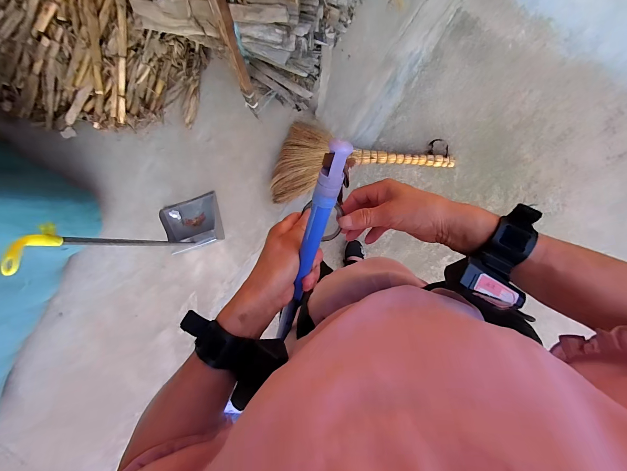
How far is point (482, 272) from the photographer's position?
0.861 ft

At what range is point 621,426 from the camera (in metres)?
0.158

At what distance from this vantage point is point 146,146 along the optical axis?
122.8 cm

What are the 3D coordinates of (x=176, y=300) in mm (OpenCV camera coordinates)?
(-645, 304, 1291)

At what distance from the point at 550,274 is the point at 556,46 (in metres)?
1.473

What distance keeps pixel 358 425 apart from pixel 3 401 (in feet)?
6.148

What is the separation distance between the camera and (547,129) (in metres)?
1.202

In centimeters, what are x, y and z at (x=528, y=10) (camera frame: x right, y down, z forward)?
(92.4, -97.0, 118.3)

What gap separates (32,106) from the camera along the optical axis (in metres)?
1.212

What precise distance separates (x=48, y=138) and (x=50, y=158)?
91 mm

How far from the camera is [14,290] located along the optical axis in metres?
1.045

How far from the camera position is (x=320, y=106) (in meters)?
1.082

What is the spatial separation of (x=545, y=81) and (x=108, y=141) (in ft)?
6.351

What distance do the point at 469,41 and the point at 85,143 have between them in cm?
178.5

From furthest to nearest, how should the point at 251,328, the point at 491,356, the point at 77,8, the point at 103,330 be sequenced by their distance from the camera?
the point at 103,330 > the point at 77,8 > the point at 251,328 > the point at 491,356

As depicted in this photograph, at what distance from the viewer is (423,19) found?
116.4cm

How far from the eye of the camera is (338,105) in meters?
1.166

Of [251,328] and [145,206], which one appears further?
[145,206]

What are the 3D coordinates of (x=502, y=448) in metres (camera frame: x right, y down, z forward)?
(0.095, 0.107, 0.138)

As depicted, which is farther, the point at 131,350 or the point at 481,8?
the point at 131,350

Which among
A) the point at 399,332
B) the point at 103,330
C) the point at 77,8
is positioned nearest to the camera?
the point at 399,332

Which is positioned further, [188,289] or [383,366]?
[188,289]

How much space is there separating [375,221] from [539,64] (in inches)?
56.53
